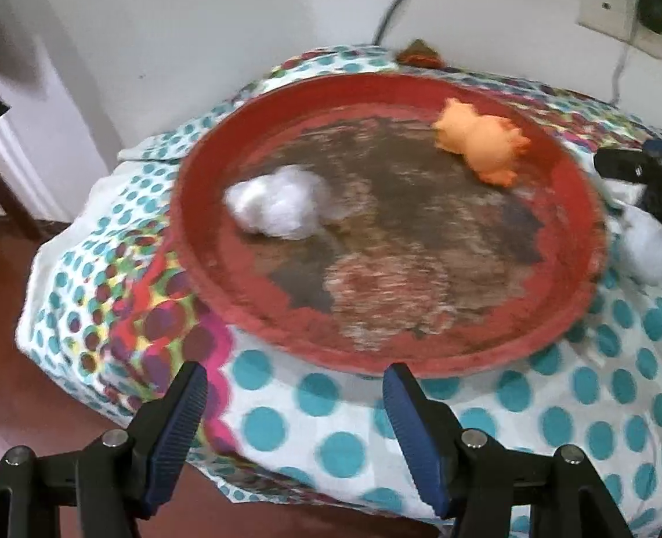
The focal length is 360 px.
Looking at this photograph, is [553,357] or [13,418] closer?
[553,357]

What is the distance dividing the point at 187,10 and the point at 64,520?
1197 mm

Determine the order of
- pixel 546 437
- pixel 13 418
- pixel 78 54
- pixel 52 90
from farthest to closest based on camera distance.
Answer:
pixel 13 418 > pixel 52 90 > pixel 78 54 > pixel 546 437

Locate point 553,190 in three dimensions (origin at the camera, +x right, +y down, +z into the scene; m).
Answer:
(0.199, -0.069, 0.267)

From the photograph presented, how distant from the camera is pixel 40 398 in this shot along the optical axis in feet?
2.488

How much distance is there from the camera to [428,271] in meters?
0.226

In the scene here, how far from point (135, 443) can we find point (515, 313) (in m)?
0.211

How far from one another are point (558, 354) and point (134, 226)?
0.485 metres

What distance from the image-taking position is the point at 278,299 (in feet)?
0.718

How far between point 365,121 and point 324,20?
232mm

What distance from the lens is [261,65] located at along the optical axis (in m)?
0.511

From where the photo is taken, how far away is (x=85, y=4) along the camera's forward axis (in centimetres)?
41.2

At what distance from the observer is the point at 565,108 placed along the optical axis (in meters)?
0.370

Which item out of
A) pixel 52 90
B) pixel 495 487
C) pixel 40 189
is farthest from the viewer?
pixel 40 189

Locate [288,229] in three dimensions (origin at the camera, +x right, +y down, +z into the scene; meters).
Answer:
(-0.026, -0.024, 0.218)

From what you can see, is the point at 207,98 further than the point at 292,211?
Yes

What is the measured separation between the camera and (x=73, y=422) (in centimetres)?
72.5

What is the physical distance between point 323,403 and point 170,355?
9.8 cm

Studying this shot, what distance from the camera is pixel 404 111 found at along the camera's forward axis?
0.352 m

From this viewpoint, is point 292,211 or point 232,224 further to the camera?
point 232,224

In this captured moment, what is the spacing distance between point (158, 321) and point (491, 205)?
0.260 meters

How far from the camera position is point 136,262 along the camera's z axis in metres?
0.348

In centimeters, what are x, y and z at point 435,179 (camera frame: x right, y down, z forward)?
(8.8, -7.4, 28.2)
